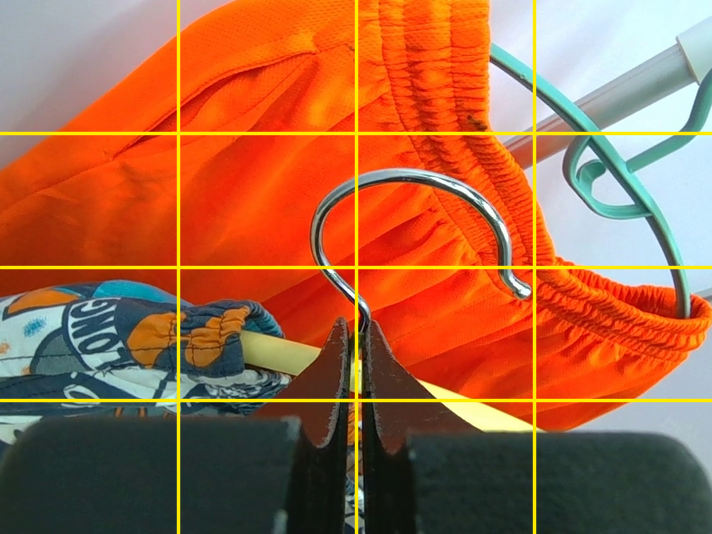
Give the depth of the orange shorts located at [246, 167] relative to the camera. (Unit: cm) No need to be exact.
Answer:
About 26 cm from the camera.
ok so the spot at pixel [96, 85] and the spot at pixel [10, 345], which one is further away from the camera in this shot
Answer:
It would be the spot at pixel [96, 85].
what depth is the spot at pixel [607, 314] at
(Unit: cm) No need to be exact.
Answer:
About 28 cm from the camera.
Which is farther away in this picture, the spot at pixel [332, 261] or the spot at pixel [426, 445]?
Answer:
It's the spot at pixel [332, 261].
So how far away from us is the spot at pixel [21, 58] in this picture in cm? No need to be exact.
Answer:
About 27 cm.
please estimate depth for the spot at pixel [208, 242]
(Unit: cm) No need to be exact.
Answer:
Roughly 31 cm from the viewpoint.
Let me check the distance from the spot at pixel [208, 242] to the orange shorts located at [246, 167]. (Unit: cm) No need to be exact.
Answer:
I'd say 7 cm.
